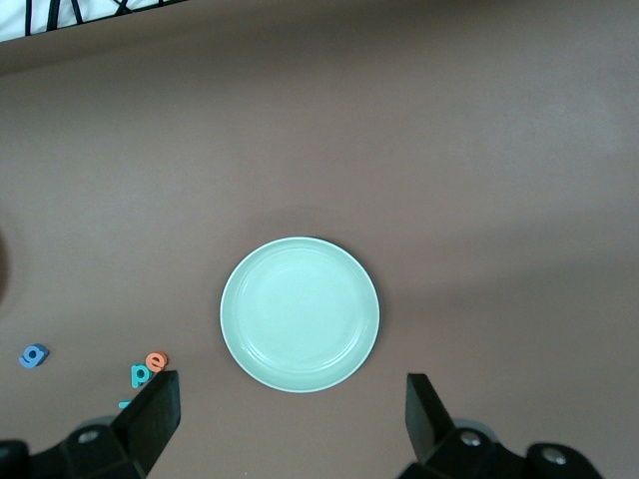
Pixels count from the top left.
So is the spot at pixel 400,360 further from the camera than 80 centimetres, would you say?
No
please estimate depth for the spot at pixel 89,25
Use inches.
19.0 inches
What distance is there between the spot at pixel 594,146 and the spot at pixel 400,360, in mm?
367 millimetres
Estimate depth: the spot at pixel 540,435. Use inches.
20.3 inches
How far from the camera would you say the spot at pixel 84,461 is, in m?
0.096 metres
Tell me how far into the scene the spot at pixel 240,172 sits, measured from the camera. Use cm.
49.3 centimetres
